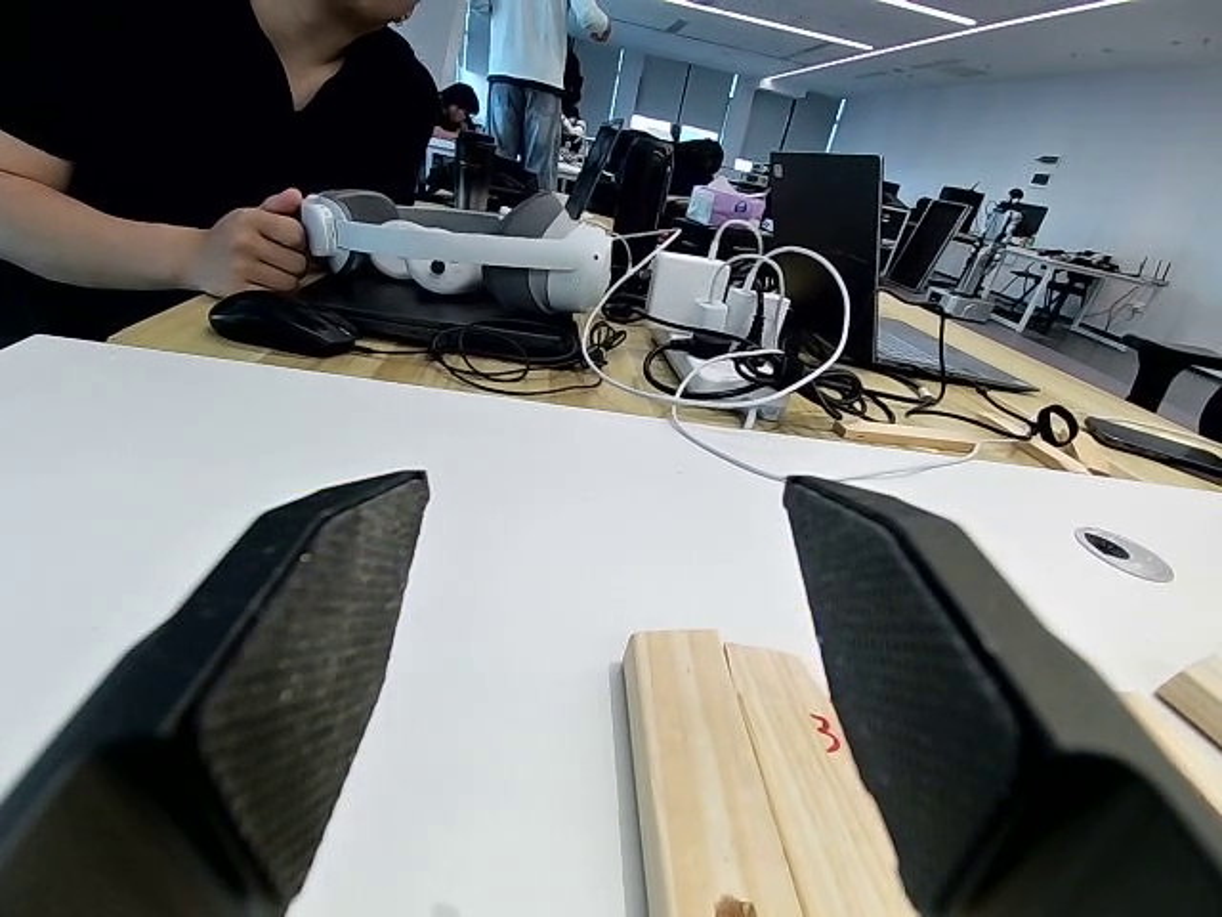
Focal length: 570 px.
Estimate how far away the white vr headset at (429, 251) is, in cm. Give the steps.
Physical size ≈ 27.8 cm
Edges: (309, 250), (609, 253)
Apparent size = sqrt((609 - 309)^2 + (253 - 250)^2) = 300 px
Depth = focal length * physical size / apparent size = 570 * 27.8 / 300 = 52.8 cm
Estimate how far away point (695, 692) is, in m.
0.21
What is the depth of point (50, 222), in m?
0.50
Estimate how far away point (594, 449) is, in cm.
41.4
